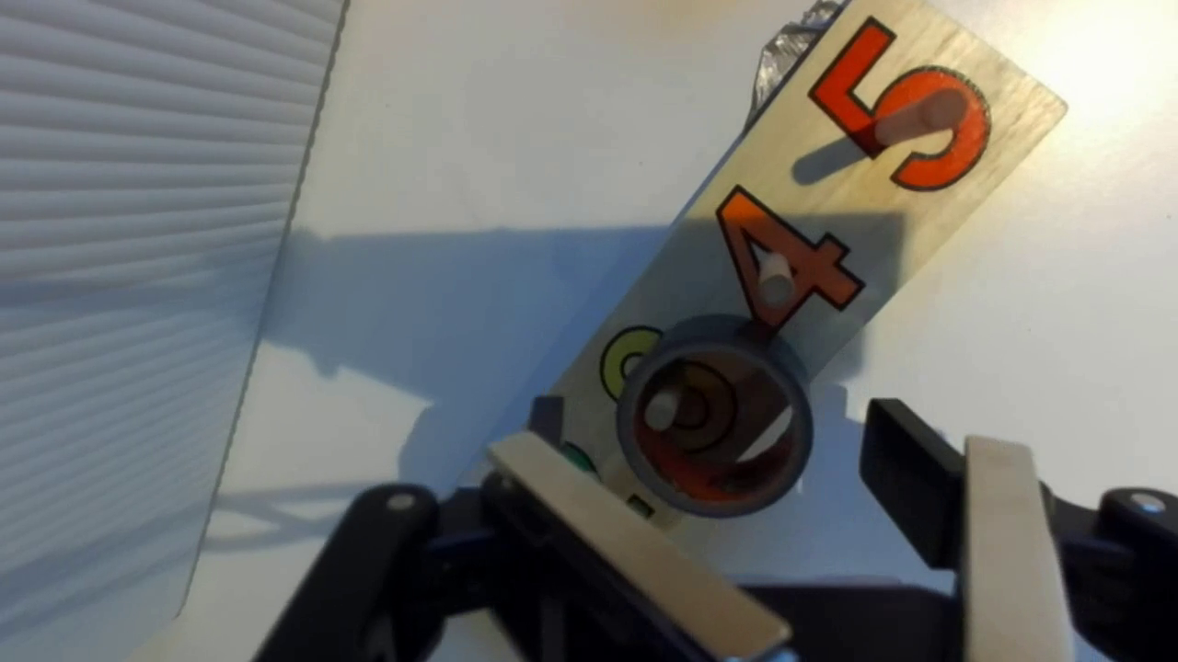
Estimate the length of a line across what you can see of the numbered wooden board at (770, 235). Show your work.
Real size: about 5.4 cm
Edges: (709, 178), (866, 323)
Apparent size = sqrt((866 - 709)^2 + (323 - 178)^2) = 214 px
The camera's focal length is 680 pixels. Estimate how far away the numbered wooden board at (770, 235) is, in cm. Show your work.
Distance = focal length * real size / apparent size = 680 * 5.4 / 214 = 17.2 cm
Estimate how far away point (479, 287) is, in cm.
21.0
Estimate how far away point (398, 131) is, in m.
0.207
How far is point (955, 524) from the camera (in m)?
0.128
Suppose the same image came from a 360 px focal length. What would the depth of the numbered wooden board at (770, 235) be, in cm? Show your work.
Distance = focal length * real size / apparent size = 360 * 5.4 / 214 = 9.1 cm
